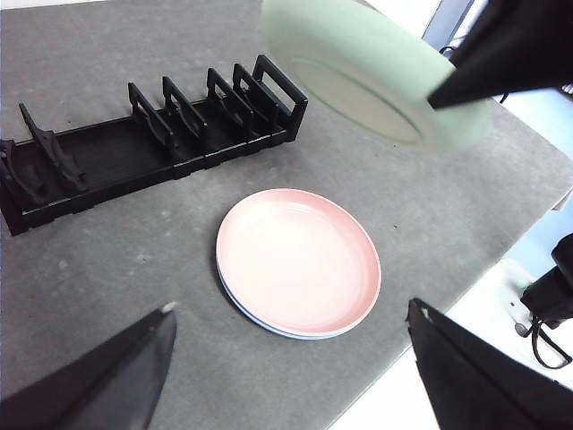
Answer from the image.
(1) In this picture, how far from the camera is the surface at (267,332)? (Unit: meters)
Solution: It's 0.445 meters away.
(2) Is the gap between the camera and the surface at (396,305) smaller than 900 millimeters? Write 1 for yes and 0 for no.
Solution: 1
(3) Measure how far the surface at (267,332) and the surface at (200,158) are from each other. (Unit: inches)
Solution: It's about 9.8 inches.
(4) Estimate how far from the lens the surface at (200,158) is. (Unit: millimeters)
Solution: Around 549 millimeters.
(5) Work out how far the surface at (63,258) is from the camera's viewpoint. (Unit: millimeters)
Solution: Around 433 millimeters.
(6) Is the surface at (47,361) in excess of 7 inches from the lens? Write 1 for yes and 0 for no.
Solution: 1
